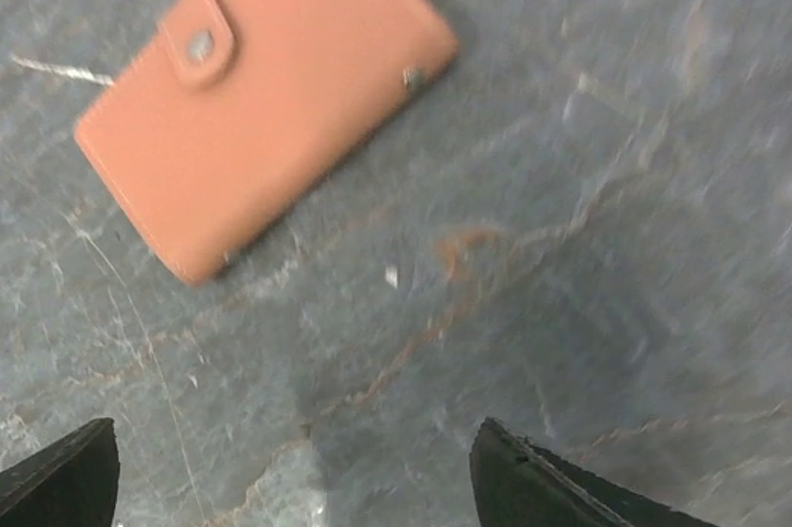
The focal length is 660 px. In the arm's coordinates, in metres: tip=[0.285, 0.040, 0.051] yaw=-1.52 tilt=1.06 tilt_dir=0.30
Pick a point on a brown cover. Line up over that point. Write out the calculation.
Brown cover: at (269, 75)
Where the gripper would land: (359, 433)
Offset right in the image ≈ -0.019 m
Offset up in the image ≈ 0.103 m
Image right, in the arm's axes = (cos(yaw), sin(yaw)) = (cos(-1.52), sin(-1.52)) = (0.051, -0.999)
Image up, in the arm's axes = (-sin(yaw), cos(yaw)) = (0.999, 0.051)
Move = offset right × image right + offset up × image up = -0.019 × (0.051, -0.999) + 0.103 × (0.999, 0.051) = (0.102, 0.024) m
Goal = tip + move = (0.285, 0.040) + (0.102, 0.024) = (0.387, 0.064) m
Length of the move = √(0.102² + 0.024²) = 0.105 m
Already lined up (within 0.02 m)? 0.105 ≥ 0.02, so no
